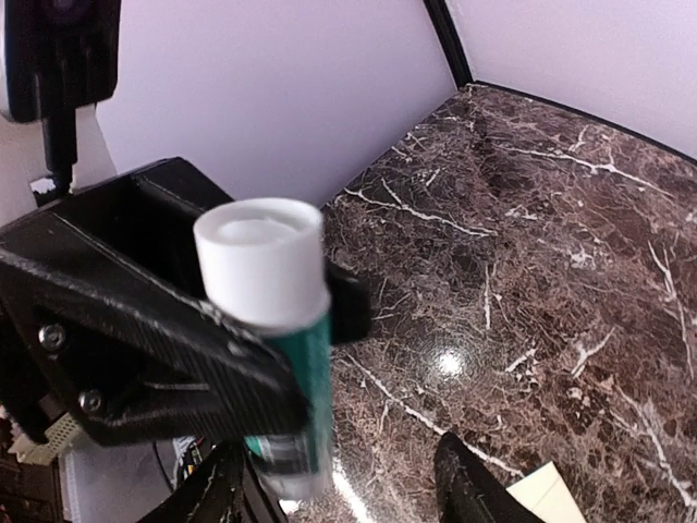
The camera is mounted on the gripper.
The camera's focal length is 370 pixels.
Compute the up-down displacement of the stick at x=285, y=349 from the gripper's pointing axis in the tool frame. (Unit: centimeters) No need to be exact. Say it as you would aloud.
five centimetres up

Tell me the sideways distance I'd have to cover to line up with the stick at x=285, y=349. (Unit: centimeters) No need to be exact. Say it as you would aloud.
one centimetre left

